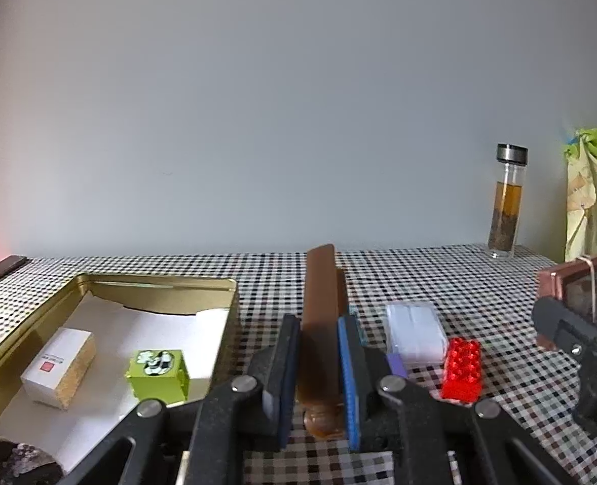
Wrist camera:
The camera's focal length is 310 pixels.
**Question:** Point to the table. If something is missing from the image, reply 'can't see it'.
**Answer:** x=337, y=483

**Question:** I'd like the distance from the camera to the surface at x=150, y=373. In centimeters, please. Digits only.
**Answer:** 18.2

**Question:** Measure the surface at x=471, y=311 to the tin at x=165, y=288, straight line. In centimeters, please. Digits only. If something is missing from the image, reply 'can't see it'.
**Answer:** 34.9

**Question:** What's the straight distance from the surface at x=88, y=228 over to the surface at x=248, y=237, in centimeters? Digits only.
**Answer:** 31.0

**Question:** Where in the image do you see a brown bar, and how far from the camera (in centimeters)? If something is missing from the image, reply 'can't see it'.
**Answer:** x=321, y=331, 12.0 cm

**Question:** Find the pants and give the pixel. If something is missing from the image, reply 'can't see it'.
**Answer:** can't see it

